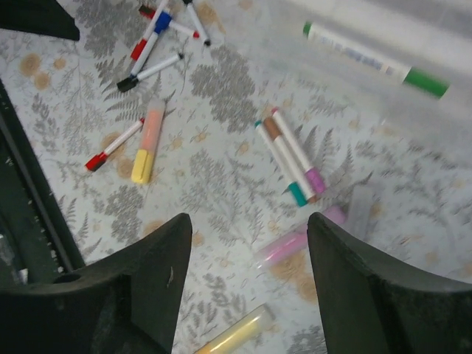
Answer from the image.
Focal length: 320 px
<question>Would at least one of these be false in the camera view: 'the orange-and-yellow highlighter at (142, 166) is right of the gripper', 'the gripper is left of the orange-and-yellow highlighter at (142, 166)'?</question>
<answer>yes</answer>
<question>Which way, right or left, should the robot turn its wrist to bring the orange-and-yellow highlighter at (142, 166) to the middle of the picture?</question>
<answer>left</answer>
